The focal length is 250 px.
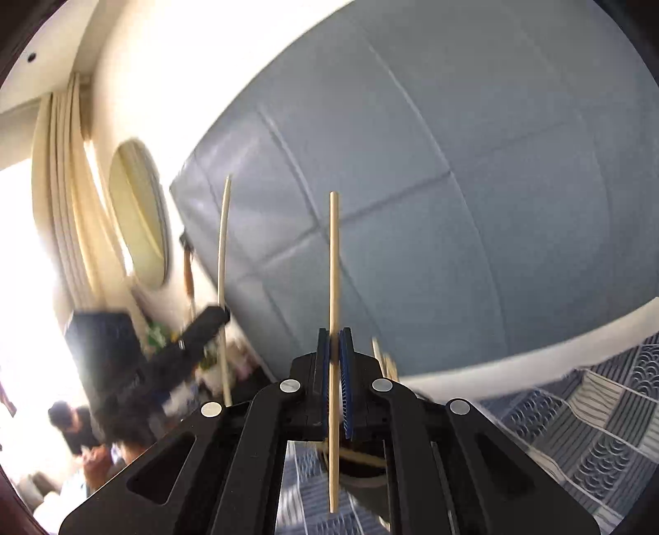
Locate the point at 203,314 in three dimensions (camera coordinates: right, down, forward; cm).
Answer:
(-9.0, 2.9, 16.5)

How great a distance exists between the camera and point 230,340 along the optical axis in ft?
2.098

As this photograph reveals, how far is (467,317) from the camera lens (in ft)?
1.090

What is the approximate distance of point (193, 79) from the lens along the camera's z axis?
1.249 ft

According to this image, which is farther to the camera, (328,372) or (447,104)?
(447,104)

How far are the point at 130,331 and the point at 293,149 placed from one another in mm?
336

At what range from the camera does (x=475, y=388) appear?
322 millimetres

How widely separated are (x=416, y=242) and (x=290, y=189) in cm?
21.1

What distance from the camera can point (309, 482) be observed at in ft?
0.968

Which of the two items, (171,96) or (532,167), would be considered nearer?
(532,167)

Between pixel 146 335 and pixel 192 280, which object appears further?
pixel 146 335

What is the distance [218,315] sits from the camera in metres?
0.168

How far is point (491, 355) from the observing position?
336 mm

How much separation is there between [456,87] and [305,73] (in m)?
0.218

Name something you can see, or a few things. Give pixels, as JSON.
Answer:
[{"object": "blue patterned cloth", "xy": [597, 432]}, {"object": "tan chopstick", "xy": [334, 264]}]

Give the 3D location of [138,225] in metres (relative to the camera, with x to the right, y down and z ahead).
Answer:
(-0.701, -0.178, 0.724)

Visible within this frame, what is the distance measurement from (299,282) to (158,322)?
93.1cm

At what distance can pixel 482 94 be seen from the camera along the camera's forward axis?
205 mm
